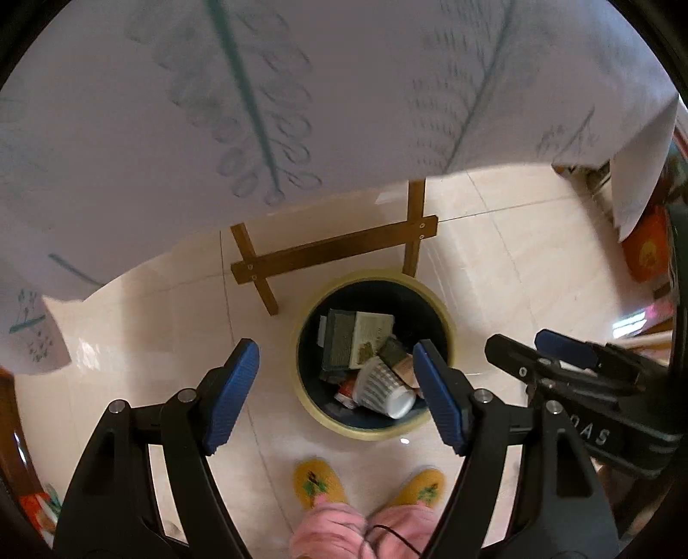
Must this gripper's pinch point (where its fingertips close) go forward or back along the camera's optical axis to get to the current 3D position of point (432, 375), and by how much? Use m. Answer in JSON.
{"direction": "back", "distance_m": 0.044}

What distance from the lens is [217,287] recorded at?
63.6cm

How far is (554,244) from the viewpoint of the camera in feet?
2.247

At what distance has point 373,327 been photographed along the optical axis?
411 millimetres

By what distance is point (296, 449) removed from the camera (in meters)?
0.507

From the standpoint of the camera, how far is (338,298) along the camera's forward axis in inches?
16.10

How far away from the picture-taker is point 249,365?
10.3 cm

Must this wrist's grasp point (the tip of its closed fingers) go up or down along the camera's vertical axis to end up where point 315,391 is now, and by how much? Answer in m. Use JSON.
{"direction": "down", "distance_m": 0.158}

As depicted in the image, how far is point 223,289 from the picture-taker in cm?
63.3

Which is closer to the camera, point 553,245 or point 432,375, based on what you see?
point 432,375

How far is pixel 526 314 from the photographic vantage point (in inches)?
23.91

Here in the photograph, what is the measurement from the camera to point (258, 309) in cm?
61.7

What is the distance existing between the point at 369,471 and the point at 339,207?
0.682 meters

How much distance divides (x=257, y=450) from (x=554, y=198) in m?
1.295

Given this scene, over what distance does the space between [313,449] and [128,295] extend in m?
0.673

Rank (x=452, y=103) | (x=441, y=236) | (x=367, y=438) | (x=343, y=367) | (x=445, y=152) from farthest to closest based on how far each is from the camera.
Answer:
(x=441, y=236) > (x=343, y=367) > (x=367, y=438) > (x=445, y=152) > (x=452, y=103)

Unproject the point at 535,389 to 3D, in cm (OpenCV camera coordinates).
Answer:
(10.3, 6.1, 9.9)

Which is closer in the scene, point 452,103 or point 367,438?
point 452,103

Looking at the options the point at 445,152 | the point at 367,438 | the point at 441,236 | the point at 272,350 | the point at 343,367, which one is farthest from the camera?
the point at 441,236

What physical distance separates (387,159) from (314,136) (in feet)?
0.090

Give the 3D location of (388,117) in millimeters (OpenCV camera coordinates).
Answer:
(14, -42, 63)

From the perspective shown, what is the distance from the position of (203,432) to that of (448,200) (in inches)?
31.31

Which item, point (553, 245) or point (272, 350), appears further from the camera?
point (553, 245)

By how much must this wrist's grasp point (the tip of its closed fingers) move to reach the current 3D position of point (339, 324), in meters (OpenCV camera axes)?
(0.004, 0.044, 0.269)

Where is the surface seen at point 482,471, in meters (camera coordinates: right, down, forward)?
(0.035, 0.048, 0.043)

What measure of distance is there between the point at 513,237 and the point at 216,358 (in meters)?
0.899

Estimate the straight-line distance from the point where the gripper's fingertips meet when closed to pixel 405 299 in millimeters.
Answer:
282
